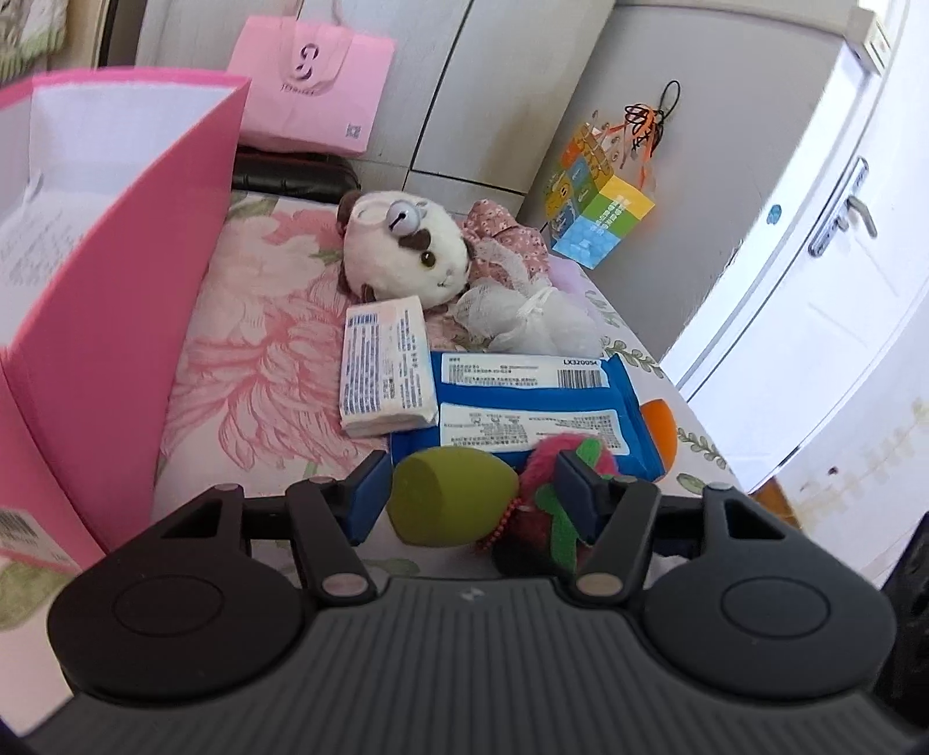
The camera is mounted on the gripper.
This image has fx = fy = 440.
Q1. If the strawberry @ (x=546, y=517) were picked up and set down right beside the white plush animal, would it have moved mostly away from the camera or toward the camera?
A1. away from the camera

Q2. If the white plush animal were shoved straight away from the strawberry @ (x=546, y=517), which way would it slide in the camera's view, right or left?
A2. left

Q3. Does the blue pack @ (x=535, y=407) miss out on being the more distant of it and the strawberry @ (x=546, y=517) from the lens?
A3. no

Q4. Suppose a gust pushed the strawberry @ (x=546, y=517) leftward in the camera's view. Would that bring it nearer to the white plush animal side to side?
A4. yes

